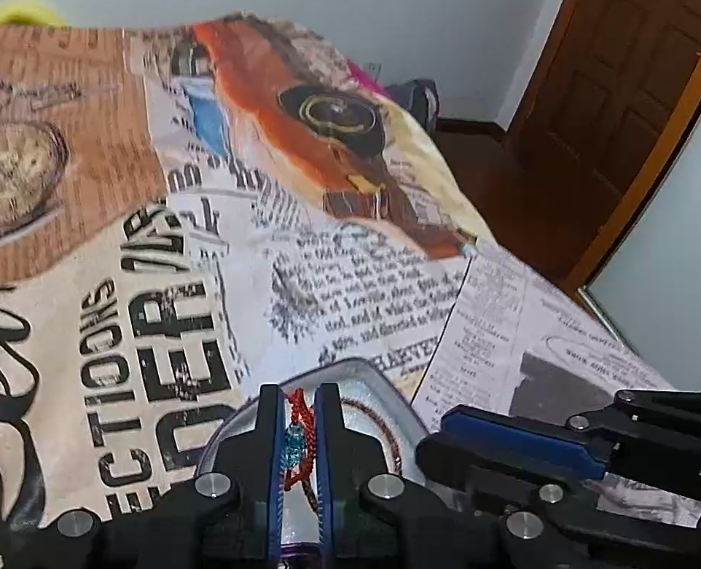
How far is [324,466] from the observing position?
3.38 inches

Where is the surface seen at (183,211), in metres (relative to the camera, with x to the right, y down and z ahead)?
(-0.125, -0.056, 0.319)

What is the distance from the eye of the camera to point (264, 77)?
580mm

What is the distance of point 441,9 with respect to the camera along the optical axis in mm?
1470

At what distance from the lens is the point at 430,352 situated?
0.250 metres

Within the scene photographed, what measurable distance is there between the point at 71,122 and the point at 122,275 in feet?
0.894

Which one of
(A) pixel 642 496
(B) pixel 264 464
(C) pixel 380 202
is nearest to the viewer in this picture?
(B) pixel 264 464

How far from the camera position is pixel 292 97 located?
0.575 m

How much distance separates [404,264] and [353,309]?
0.059m

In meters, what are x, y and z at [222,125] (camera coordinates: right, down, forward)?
(-0.145, -0.185, 0.480)

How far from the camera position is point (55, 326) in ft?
0.667

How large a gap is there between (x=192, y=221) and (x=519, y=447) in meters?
0.268

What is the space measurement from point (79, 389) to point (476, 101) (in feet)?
6.988

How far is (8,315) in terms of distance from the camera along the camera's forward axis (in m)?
0.207

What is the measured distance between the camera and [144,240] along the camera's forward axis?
0.851 ft

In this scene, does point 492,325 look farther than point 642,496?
Yes

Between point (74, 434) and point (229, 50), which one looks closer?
point (74, 434)

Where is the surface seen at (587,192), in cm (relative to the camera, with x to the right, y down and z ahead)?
(104.4, -39.5, 173.5)

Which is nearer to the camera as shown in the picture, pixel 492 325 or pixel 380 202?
pixel 492 325

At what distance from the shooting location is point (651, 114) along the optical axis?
1379 mm

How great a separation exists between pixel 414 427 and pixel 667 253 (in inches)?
45.53

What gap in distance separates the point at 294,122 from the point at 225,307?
399 millimetres

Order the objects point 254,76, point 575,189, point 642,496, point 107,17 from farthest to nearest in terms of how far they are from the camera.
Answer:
point 575,189 > point 107,17 > point 254,76 > point 642,496
